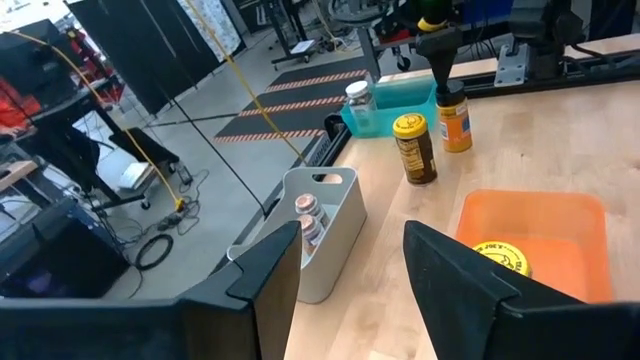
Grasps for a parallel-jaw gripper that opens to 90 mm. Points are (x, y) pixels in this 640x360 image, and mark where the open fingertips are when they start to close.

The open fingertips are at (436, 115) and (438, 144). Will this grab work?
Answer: No

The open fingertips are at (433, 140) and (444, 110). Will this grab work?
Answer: No

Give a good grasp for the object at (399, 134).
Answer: [[390, 144], [436, 132]]

